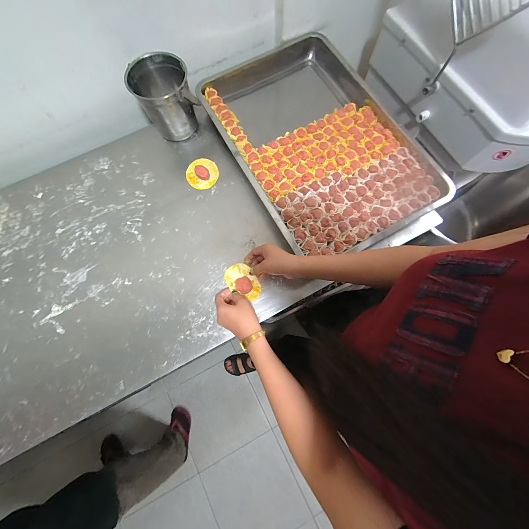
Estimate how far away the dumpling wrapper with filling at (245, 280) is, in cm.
51.0
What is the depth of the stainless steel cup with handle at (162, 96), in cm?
58.0
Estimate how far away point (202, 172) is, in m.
0.581
